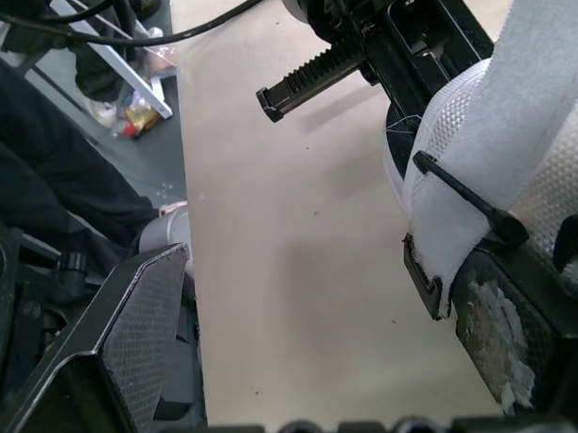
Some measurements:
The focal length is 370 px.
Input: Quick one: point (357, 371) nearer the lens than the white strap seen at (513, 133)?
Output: no
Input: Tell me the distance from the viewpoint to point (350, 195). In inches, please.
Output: I'd say 6.5 in.
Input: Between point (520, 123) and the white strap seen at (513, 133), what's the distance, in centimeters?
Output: The distance is about 0.2 cm.
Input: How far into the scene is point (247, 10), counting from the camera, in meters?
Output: The depth is 0.269 m.
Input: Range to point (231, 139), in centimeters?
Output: Estimated at 21.6 cm.
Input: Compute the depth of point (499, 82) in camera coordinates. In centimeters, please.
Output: I'd say 6.2 cm.
